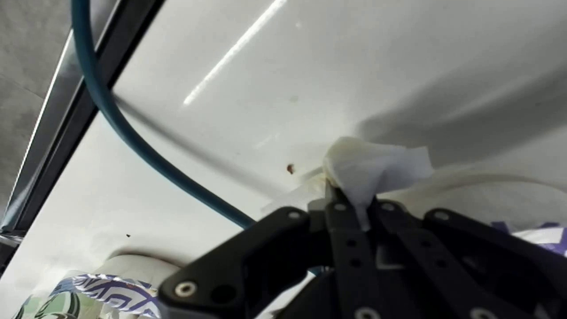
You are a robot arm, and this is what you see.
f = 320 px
Comparing the spot at pixel [241, 137] with the spot at pixel [13, 47], the object at greater depth is the spot at pixel [13, 47].
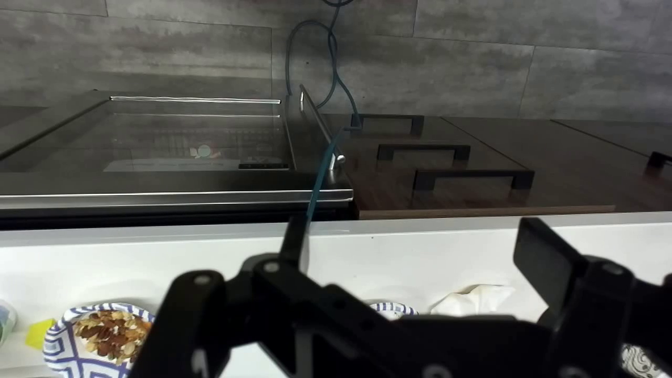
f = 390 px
Comparing the spot at pixel [371, 180] with the spot at pixel [643, 185], the object at greater depth is the spot at pixel [643, 185].
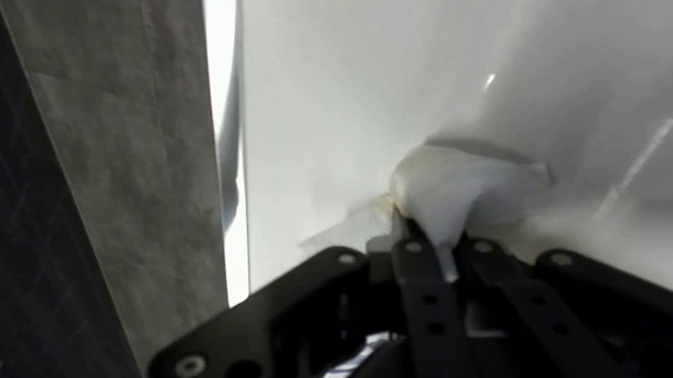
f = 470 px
Comparing the spot at pixel [24, 104] with the spot at pixel [628, 207], the object at greater depth is the spot at pixel [24, 104].
